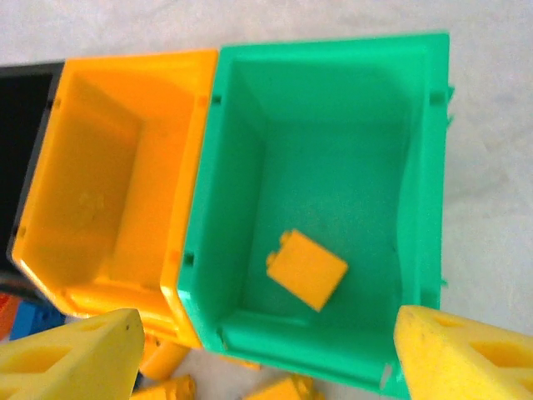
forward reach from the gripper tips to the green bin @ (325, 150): 16.3 cm
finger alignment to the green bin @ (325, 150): right: 4.3 cm / up: 0.0 cm
